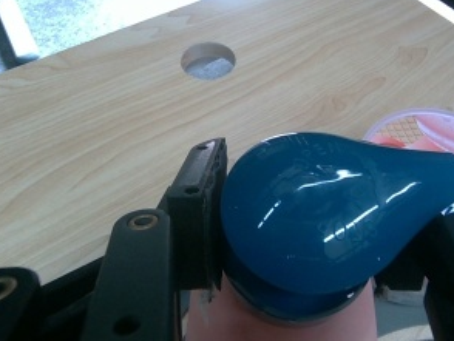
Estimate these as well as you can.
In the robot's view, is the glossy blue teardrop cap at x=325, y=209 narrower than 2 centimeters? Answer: nope
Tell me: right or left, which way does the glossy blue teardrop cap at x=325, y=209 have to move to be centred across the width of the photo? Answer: left
